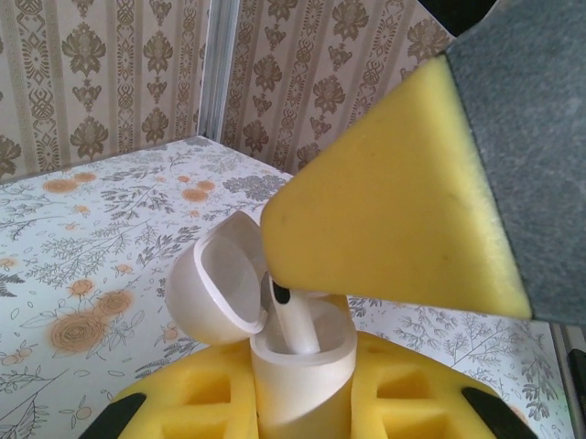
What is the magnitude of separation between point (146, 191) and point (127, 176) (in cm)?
5.3

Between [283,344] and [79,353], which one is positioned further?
[79,353]

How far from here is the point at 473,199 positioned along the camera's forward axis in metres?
0.042

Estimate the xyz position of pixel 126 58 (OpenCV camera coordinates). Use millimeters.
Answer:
(-282, -269, 589)

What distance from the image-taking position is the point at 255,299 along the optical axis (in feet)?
0.250

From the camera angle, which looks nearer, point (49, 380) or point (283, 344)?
point (283, 344)

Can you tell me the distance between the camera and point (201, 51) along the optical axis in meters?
0.733

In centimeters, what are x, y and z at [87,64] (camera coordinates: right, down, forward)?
(-31.7, -23.6, 53.6)

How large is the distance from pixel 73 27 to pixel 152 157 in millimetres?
217

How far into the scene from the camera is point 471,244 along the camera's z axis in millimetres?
42

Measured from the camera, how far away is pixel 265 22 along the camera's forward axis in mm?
695

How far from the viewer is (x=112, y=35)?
1.804ft

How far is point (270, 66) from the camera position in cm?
72.3

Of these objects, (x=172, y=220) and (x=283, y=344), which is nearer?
(x=283, y=344)

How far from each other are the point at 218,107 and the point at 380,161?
81.4 cm

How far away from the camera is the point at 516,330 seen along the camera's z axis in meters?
0.458

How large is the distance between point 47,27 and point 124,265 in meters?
0.347
